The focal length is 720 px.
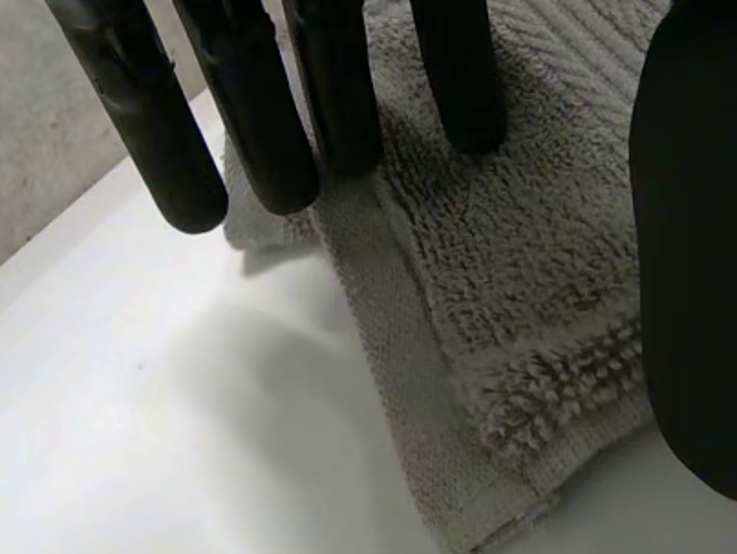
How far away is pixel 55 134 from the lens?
1.851 ft

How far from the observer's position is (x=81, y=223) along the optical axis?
521 mm

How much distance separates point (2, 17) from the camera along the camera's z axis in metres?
0.536

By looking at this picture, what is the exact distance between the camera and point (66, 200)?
57.3 centimetres

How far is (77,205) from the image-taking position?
556 millimetres

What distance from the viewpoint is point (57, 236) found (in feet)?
1.730

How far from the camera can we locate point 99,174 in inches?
22.89

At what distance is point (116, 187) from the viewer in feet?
1.764
